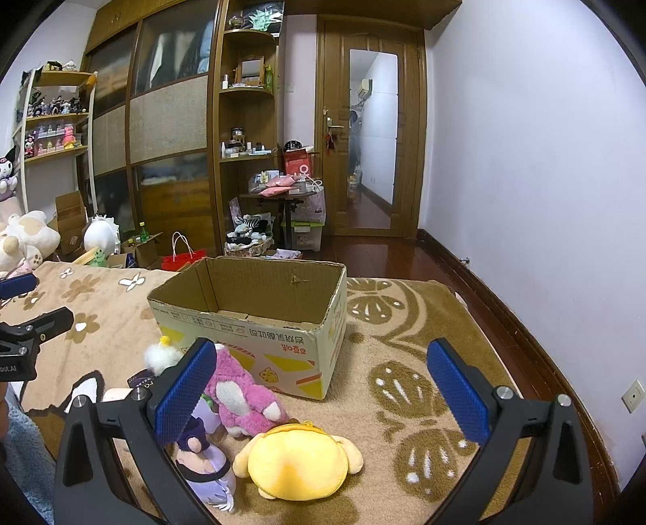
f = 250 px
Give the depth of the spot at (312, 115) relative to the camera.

Approx. 1.698 m

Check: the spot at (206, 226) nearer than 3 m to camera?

Yep

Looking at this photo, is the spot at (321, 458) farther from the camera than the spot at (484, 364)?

Nope

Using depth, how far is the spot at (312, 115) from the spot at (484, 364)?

Approx. 1.962 m

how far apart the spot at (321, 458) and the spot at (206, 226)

Approx. 1.602 m

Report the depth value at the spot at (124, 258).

Approx. 0.991 m

